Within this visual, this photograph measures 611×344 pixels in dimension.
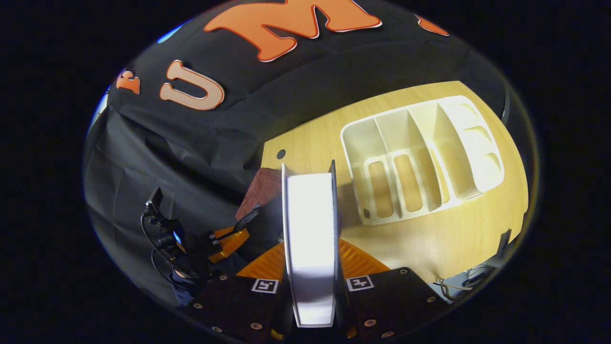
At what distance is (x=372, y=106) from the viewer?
1.518ft

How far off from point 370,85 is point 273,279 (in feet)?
1.933

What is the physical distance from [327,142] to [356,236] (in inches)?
14.25

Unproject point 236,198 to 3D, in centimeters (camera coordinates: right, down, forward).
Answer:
(-38.0, 7.6, 83.7)

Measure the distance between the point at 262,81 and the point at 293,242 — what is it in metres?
0.467

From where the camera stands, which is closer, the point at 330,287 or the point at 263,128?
the point at 330,287

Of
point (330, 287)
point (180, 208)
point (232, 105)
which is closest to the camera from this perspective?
point (330, 287)

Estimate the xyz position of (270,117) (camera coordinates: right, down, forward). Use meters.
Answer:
(-0.120, -0.296, 0.532)

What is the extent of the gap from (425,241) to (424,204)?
11.1 cm

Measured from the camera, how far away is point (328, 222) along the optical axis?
113 mm

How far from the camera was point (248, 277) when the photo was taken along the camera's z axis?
74 millimetres

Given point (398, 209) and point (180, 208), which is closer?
point (398, 209)

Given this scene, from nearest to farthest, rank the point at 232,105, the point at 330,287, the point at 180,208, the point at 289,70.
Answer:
the point at 330,287, the point at 289,70, the point at 232,105, the point at 180,208

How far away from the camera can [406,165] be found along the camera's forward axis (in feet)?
1.164

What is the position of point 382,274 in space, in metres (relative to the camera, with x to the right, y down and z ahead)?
(0.046, 0.057, 0.068)

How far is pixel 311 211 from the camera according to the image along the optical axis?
4.57 inches

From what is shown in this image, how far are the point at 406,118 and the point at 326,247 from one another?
0.332m

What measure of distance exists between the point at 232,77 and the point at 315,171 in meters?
0.435

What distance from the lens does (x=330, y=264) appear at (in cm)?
10.5

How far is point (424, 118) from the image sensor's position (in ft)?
0.796

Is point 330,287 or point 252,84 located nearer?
point 330,287

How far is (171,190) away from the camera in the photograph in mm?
491

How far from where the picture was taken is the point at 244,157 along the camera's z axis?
654 millimetres
